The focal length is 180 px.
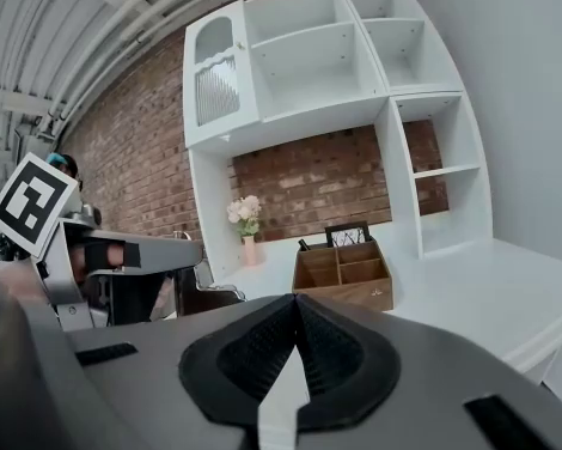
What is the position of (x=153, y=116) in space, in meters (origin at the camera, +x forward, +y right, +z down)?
(1.022, -0.930, -0.743)

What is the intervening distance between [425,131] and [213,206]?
40.28 inches

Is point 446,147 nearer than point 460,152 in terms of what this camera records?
No

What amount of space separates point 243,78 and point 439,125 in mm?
778

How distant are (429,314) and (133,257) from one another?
43.2 centimetres

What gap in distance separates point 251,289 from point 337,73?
37.65 inches

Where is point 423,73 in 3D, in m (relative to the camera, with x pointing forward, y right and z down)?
(0.464, 0.590, -0.620)

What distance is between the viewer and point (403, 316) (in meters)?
0.28

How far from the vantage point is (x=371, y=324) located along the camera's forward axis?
6.9 centimetres

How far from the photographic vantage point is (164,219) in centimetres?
110.4

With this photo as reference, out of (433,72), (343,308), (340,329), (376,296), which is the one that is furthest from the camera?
(433,72)

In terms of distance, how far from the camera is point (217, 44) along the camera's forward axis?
1.668ft

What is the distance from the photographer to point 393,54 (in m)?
0.52

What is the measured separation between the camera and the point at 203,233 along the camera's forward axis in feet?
2.10

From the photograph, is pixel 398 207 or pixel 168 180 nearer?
pixel 398 207

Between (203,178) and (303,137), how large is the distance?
44.4cm

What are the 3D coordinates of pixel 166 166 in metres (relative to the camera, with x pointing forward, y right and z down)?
(1.036, -0.743, -0.357)

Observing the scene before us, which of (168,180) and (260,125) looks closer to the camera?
(260,125)

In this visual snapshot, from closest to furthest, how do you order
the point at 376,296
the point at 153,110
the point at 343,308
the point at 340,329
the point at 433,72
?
the point at 340,329, the point at 343,308, the point at 376,296, the point at 433,72, the point at 153,110

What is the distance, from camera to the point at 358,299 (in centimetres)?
31.9

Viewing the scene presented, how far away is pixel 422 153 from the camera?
2.163ft

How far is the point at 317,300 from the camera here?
10.0 centimetres

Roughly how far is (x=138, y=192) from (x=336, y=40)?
60.05 inches
